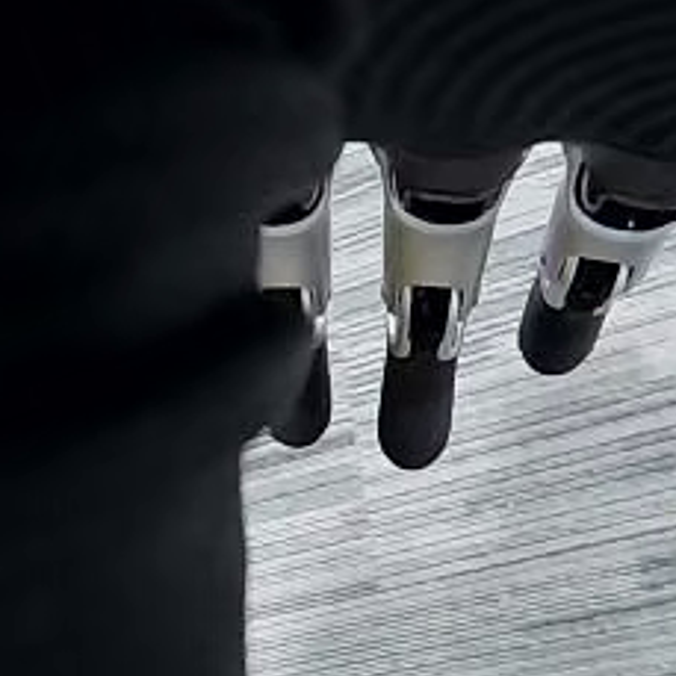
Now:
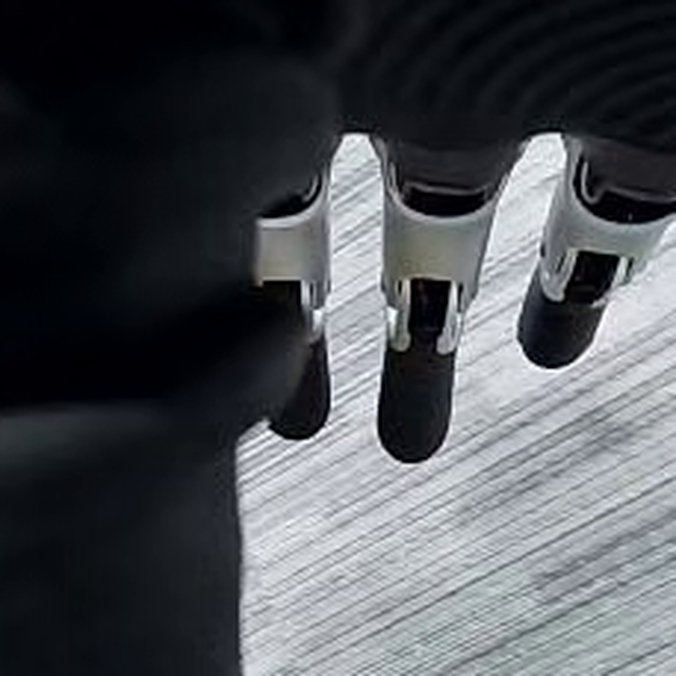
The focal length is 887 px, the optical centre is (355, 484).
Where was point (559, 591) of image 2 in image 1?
[663, 579]
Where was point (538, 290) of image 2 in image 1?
on the gripper
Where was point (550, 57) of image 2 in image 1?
on the gripper
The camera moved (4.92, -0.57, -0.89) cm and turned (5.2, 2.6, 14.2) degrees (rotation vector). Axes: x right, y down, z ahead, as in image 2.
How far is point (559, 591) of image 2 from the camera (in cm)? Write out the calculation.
Match in image 1: (663, 579)
Lens distortion: small
Corrected for the turn = (663, 579) rotated by (-5.2, -2.6, -14.2) degrees = (645, 585)
Disparity in x = 645 - 559 = 86 px
Pixels from centre = 645 - 355 = 290 px
Depth = (focal length * move right - pixels from centre * move ahead) / disparity = (887 * 4.92 - 290 * (-0.89)) / 86 = (4364.04 - (-258.1)) / 86 = 4622.14 / 86 = 53.7 cm
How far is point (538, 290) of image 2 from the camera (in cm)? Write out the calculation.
Match in image 1: it moves with the camera, so can't triangulate
Estimated depth ≈ 17.0 cm
